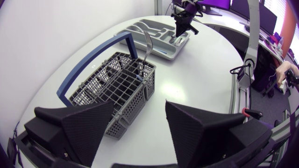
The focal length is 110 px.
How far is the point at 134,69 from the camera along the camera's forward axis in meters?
0.29

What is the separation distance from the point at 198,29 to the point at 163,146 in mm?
765

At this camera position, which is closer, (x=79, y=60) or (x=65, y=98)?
(x=65, y=98)

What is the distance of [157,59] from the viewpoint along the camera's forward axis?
0.47 m

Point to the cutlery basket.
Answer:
(136,99)

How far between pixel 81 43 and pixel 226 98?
2.875 ft

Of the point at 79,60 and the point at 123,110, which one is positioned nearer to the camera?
the point at 123,110

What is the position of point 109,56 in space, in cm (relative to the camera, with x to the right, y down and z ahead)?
(-18.3, -10.2, 51.6)

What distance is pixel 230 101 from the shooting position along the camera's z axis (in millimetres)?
302

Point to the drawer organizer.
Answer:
(159, 50)

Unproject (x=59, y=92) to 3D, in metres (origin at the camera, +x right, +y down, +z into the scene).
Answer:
(-0.147, 0.027, 0.136)

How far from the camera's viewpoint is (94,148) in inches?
2.53

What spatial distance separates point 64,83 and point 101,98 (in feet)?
0.33

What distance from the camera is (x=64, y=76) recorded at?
454 millimetres

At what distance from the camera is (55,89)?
39.9 centimetres

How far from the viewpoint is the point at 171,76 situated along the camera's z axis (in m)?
0.40

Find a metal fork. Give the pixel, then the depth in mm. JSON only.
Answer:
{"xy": [148, 41], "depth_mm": 263}

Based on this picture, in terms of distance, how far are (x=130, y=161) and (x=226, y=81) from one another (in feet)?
1.55

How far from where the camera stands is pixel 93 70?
0.46m

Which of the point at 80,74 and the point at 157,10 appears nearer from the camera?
the point at 80,74
